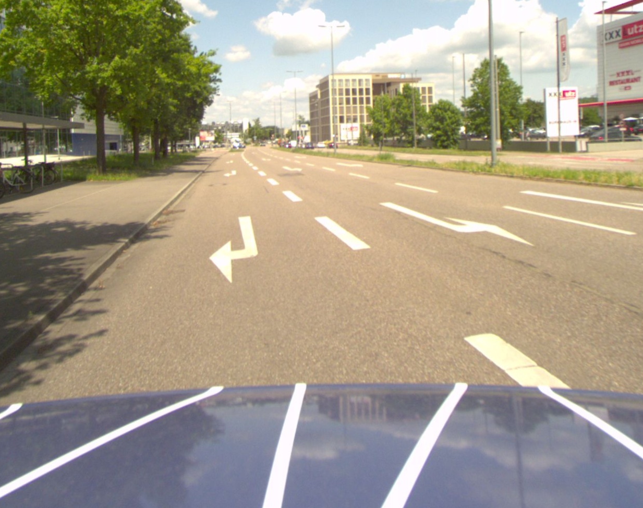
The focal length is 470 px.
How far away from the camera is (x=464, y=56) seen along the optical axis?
52636 millimetres

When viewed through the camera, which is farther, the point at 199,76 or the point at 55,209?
the point at 199,76

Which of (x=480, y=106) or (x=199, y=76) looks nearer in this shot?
(x=199, y=76)

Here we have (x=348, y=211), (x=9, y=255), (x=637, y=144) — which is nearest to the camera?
(x=9, y=255)

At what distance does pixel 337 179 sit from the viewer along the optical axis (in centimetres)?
1920

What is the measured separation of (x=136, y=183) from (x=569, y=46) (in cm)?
3491

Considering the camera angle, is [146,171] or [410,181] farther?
[146,171]

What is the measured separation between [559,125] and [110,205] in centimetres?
3978

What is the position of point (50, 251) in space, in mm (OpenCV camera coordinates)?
(-4423, -65, 7767)

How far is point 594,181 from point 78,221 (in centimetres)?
1267

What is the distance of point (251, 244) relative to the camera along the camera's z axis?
26.7 ft

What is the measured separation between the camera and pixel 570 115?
134 feet

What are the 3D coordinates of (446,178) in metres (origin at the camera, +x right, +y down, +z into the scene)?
(4.50, -2.77, 17.05)

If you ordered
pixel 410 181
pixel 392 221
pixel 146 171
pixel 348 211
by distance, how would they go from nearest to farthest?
pixel 392 221 → pixel 348 211 → pixel 410 181 → pixel 146 171

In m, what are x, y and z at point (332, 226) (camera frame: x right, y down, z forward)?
(0.21, -0.57, 9.29)

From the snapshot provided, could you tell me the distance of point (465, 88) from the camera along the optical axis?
53.6m

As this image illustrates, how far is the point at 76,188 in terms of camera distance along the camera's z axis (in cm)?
1914

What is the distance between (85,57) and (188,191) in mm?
12695

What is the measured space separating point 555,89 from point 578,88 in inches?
86.5

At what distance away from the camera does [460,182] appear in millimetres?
15541

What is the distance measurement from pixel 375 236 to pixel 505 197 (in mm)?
4816

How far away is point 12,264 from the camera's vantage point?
22.3ft

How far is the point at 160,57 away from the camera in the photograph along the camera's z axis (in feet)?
82.9
